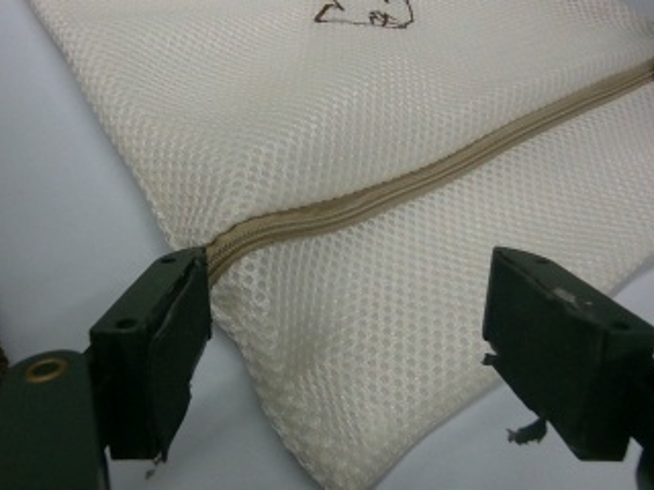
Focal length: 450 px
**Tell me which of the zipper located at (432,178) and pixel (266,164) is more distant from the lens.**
The zipper located at (432,178).

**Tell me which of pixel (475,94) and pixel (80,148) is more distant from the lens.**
Pixel (475,94).

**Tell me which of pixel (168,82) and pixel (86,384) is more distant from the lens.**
Pixel (168,82).

